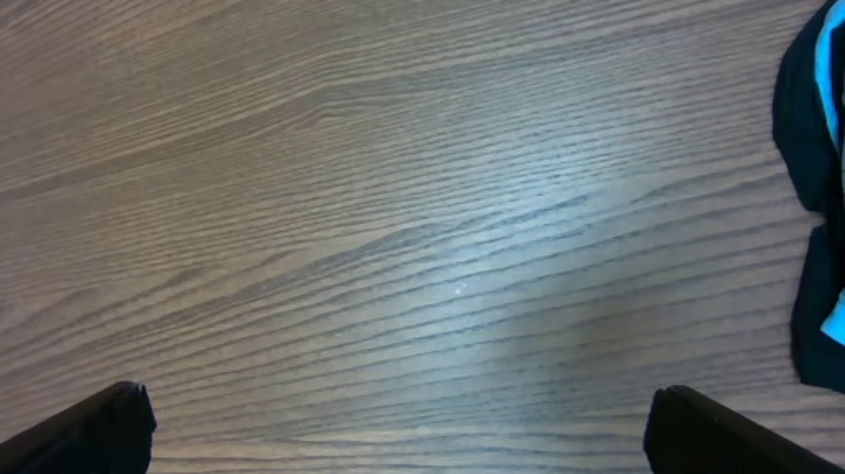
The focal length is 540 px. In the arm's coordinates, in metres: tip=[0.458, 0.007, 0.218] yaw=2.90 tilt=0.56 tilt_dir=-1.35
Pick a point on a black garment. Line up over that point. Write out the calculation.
Black garment: pixel (804, 86)
Going straight down, the gripper lands at: (503, 301)
Gap right in the picture ~ 0.152 m
Gap up in the picture ~ 0.114 m
Picture right, in the arm's axes = (cos(yaw), sin(yaw)) = (cos(2.90), sin(2.90)) = (-0.971, 0.239)
Picture up, in the arm's axes = (-sin(yaw), cos(yaw)) = (-0.239, -0.971)
Move = gap right * picture right + gap up * picture up = 0.152 * (-0.971, 0.239) + 0.114 * (-0.239, -0.971) = (-0.175, -0.074) m
New position = tip + move = (0.458, 0.007) + (-0.175, -0.074) = (0.283, -0.067) m
Distance to move = sqrt((-0.175)**2 + (-0.074)**2) = 0.190 m
Lined up already (within 0.02 m)? 0.190 >= 0.02, so no
